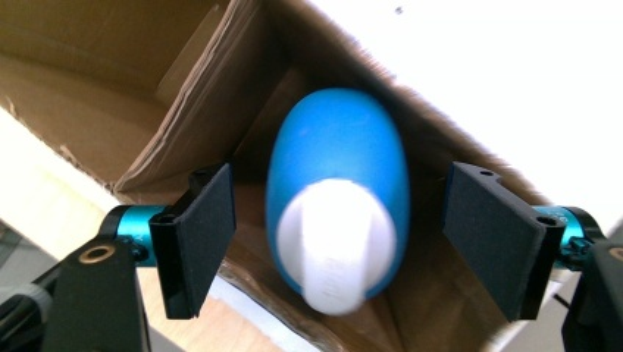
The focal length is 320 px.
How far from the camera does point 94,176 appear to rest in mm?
123

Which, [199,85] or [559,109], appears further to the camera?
[559,109]

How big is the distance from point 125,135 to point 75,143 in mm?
42

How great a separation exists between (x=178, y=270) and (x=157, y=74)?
25.2 cm

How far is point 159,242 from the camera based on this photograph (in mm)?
68

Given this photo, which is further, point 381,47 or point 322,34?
point 381,47

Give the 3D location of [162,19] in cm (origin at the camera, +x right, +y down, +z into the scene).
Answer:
(-11.1, -11.6, 23.5)

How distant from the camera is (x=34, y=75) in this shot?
0.15 metres

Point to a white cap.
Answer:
(334, 245)

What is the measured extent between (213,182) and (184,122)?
0.05 metres

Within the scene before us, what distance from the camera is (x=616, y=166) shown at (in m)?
0.27

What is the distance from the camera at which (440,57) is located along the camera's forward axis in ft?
0.87

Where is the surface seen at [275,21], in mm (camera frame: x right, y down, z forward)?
(-17, -73, 151)

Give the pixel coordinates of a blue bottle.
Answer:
(338, 182)

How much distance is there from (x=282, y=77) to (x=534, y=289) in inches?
9.25

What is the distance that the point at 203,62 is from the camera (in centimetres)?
11.4

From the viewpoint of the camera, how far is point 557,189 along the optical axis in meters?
0.27

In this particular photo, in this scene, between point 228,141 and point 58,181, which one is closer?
point 228,141

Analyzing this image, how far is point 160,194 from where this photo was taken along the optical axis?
14.2 cm
